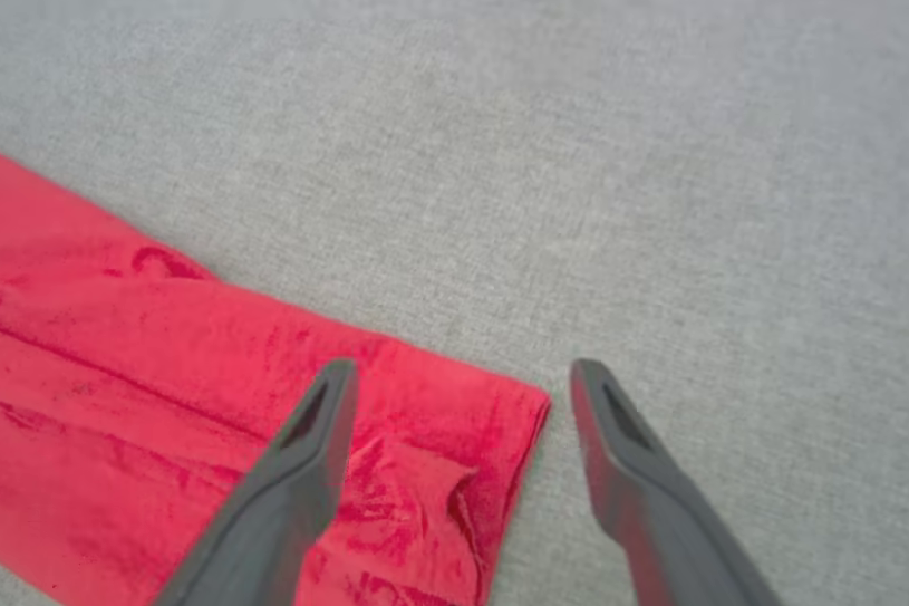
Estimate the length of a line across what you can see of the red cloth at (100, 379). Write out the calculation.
True span ≈ 13.5 cm
Edge pixels: (16, 572), (159, 245)
Span in the image = √((159 - 16)² + (572 - 245)²) = 357 px
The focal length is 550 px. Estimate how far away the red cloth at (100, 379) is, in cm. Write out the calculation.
Depth = focal length · true span / span in the image = 550 · 13.5 / 357 = 20.8 cm
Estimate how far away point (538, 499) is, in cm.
18.4
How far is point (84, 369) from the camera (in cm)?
20.7
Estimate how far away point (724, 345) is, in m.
0.195
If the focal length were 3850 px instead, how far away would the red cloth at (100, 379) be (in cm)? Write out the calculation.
Depth = focal length · true span / span in the image = 3850 · 13.5 / 357 = 145.6 cm
